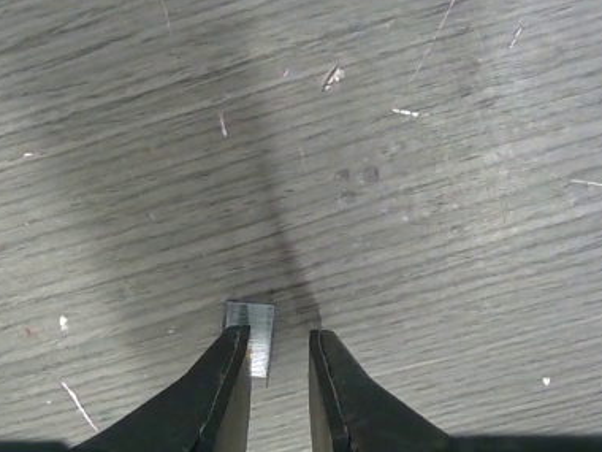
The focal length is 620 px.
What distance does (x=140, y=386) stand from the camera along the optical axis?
0.157 meters

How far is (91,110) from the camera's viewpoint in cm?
13.4

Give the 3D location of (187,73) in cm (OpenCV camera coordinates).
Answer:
(-2.4, -3.2, 13.3)

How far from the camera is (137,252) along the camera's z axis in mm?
145

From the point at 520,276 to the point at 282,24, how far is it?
81 mm

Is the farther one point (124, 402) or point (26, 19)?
point (124, 402)

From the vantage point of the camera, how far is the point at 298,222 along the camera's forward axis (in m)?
0.145

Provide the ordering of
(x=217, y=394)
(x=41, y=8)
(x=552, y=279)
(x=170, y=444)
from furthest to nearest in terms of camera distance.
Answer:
(x=552, y=279), (x=41, y=8), (x=217, y=394), (x=170, y=444)

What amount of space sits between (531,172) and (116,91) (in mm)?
94

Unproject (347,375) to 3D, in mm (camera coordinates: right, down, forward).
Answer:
(8, 26, 109)

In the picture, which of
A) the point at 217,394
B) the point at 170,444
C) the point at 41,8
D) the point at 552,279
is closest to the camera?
the point at 170,444

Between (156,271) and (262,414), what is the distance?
1.90 inches

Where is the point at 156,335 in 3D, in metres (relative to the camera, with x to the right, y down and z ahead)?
(-0.036, 0.027, 0.152)

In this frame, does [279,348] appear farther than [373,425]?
Yes

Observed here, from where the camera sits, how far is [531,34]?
0.134m

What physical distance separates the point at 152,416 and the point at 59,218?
6.9 cm

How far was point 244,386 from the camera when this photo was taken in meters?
0.139

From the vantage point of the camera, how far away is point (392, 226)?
146mm

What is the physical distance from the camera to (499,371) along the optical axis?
16.1cm

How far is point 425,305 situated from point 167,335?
0.064 metres

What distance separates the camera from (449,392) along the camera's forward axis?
0.532 ft

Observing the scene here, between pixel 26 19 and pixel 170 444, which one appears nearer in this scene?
pixel 170 444
